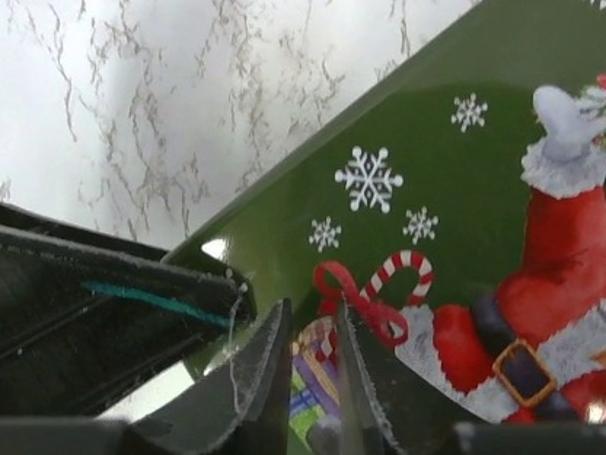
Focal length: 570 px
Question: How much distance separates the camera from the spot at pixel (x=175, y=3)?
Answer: 25.6 centimetres.

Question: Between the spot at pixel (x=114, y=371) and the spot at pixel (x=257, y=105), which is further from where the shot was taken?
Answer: The spot at pixel (x=257, y=105).

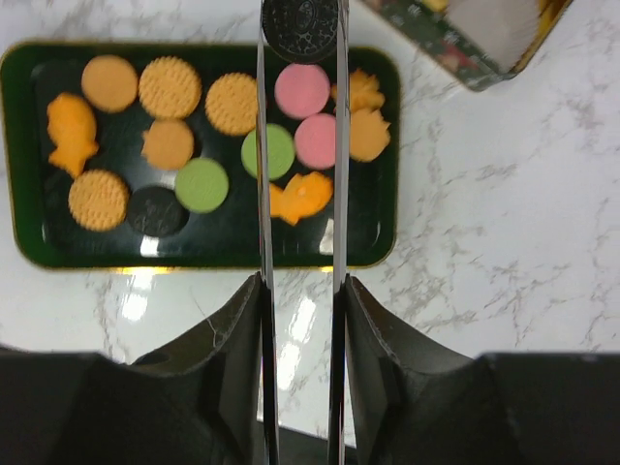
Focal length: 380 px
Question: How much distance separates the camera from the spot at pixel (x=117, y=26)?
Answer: 30.8 centimetres.

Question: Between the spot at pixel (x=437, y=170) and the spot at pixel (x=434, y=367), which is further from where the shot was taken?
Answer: The spot at pixel (x=437, y=170).

